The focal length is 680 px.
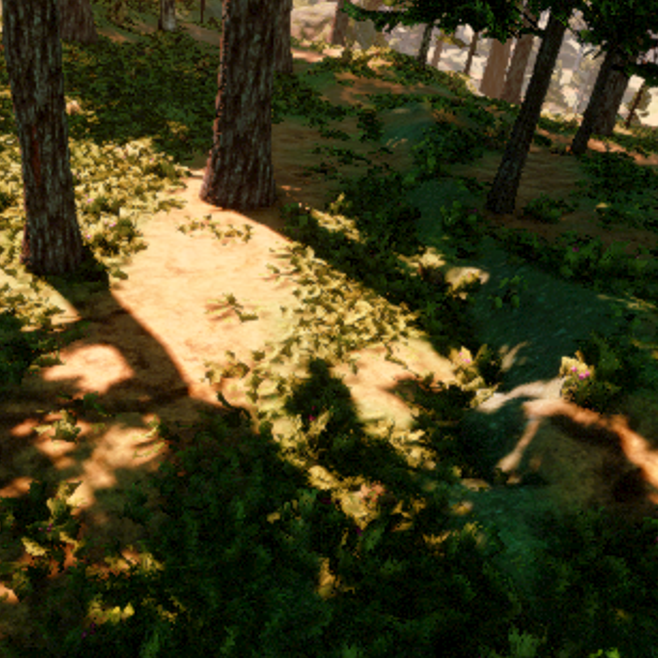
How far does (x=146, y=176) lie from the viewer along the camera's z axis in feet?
44.3

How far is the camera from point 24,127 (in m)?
8.83

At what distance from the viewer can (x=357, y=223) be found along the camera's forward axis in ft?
40.7

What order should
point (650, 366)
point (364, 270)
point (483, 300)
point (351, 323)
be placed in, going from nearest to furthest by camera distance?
point (650, 366) < point (351, 323) < point (483, 300) < point (364, 270)

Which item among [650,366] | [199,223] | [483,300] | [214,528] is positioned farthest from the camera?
[199,223]

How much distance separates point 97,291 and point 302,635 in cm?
606

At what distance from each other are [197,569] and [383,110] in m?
16.8

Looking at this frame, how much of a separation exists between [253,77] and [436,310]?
17.1 feet

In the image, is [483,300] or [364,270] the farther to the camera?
[364,270]

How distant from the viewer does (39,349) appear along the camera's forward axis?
810 centimetres

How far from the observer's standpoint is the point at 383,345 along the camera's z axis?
8.97 meters

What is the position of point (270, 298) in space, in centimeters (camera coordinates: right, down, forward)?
(-82, -43, 968)

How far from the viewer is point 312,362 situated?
8.34 m

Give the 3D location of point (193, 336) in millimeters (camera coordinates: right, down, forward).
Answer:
(-1711, 103, 8711)

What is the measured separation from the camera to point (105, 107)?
17040 millimetres

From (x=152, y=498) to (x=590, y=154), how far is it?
57.5 ft

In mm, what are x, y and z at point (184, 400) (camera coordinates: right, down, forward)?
(-1577, 793, 7535)

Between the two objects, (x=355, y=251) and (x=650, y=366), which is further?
(x=355, y=251)

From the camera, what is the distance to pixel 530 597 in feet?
17.7

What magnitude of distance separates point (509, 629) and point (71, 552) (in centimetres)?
348

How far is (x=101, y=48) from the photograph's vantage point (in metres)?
22.5

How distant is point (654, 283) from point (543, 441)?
4476 mm

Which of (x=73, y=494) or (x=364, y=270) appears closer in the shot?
(x=73, y=494)
